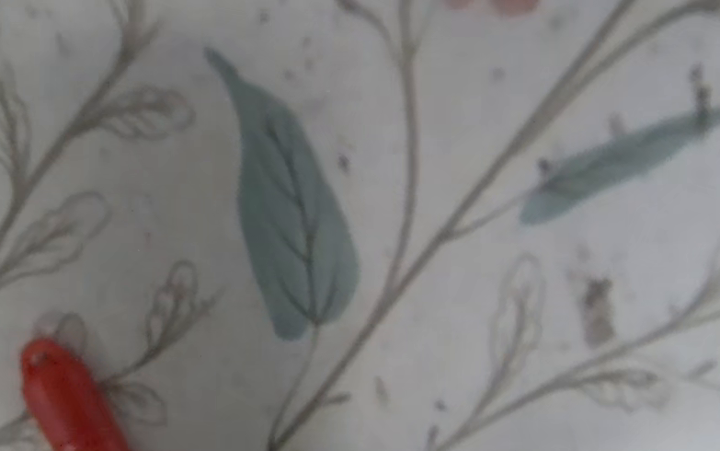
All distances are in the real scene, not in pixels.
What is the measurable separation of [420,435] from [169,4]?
0.206 ft

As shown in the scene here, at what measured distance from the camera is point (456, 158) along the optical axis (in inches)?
3.27

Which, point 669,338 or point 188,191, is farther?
point 669,338

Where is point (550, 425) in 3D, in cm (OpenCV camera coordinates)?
(2.5, 2.7, 9.6)

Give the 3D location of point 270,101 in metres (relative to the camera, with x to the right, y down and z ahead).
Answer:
(-0.011, -0.014, 0.075)

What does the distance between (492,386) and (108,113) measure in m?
0.062

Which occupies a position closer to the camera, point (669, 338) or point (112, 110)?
point (112, 110)

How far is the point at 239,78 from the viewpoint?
73mm

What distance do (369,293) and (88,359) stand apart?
0.124ft

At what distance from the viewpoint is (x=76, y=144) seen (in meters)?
0.069

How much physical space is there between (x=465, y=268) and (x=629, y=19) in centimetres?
3.2

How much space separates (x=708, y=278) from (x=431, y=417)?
3.9 centimetres

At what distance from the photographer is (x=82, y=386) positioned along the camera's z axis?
73 mm

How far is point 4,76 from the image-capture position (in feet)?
0.213

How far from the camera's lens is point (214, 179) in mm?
75

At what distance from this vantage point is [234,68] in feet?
0.239

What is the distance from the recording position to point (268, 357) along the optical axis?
0.082m

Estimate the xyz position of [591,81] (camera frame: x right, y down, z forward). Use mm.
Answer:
(26, -16, 86)

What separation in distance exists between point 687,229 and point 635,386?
2.1cm

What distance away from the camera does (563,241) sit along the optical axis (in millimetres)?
90
